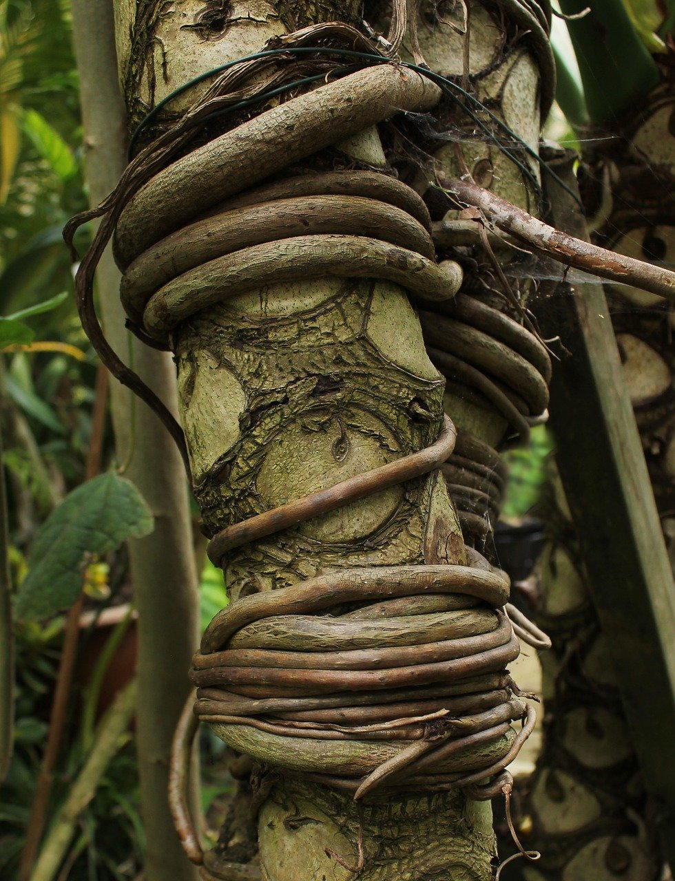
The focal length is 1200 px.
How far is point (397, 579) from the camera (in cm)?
45.2
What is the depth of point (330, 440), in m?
0.471
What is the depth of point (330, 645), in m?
0.442
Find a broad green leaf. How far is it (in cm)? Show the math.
Position in the image: (79, 540)
Edges: (18, 614), (129, 482)
Span in pixels = √((129 − 18)² + (614 − 482)²) = 172 px
Real span ≈ 10.0 cm
Distance = focal length × real span ÷ span in pixels = 1200 × 10.0 ÷ 172 = 69.8 cm
